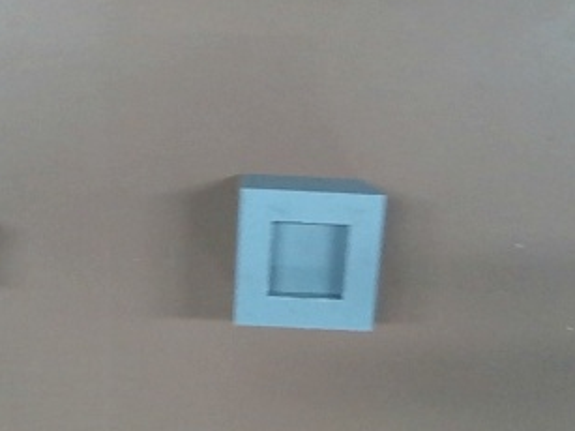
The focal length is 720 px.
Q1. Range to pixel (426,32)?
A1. 52.8 cm

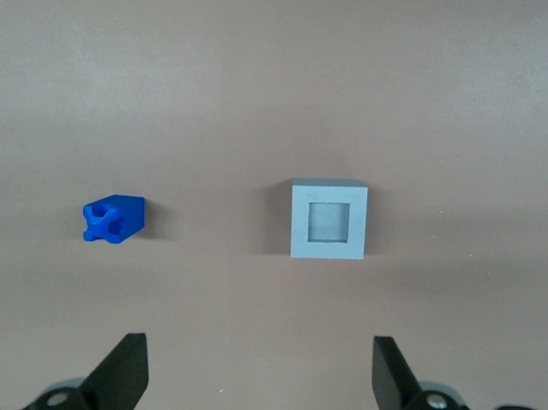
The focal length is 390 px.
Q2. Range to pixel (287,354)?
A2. 58.4 cm

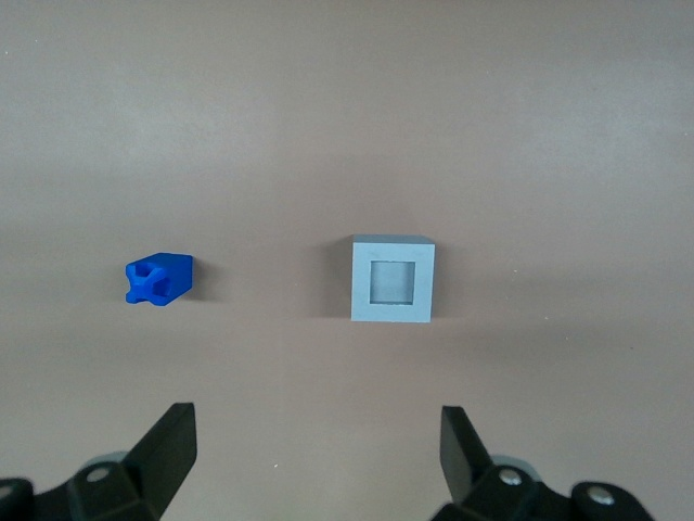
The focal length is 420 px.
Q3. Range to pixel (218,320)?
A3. 55.6 cm

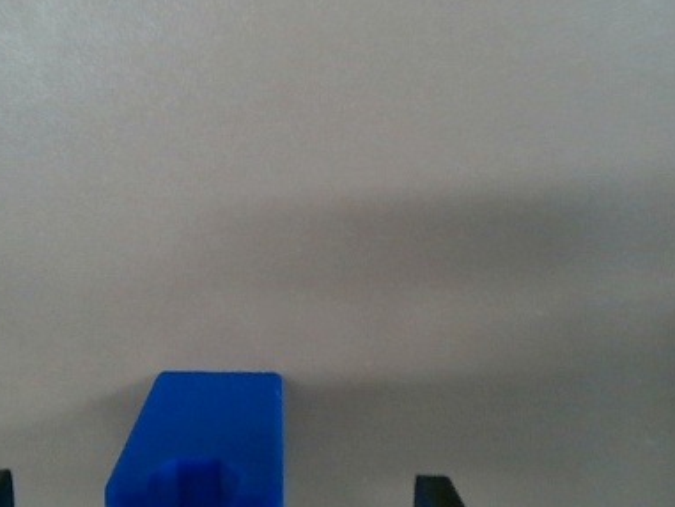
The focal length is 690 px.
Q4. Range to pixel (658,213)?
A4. 25.1 cm

